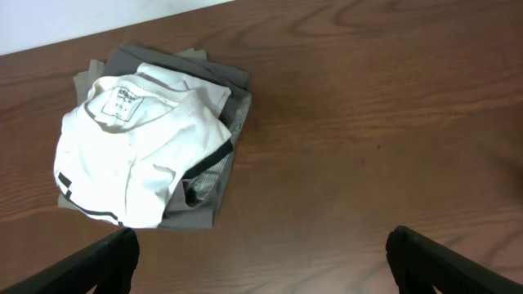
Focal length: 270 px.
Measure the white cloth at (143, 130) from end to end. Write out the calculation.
Physical size ~ 22.5 cm
Endpoints: (80, 208), (188, 76)
Apparent size = sqrt((188 - 80)**2 + (208 - 76)**2) = 171 px
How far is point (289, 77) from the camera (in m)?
0.492
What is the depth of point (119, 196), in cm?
31.1
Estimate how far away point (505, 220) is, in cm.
39.9
